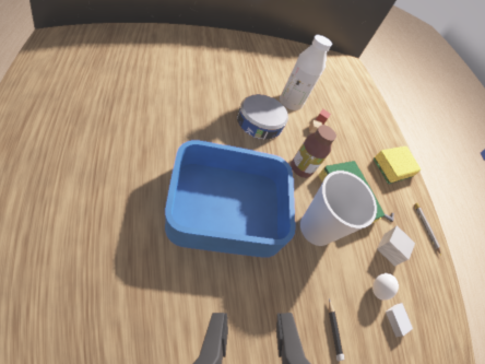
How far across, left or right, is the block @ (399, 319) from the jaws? 0.224 m to the right.
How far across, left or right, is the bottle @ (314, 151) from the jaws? 0.090 m to the right.
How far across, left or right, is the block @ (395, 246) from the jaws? 0.226 m to the right.
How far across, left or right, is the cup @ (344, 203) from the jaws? 0.134 m to the right.
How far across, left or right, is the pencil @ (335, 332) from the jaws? 0.113 m to the right.
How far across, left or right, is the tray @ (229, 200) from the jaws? 0.032 m to the left.
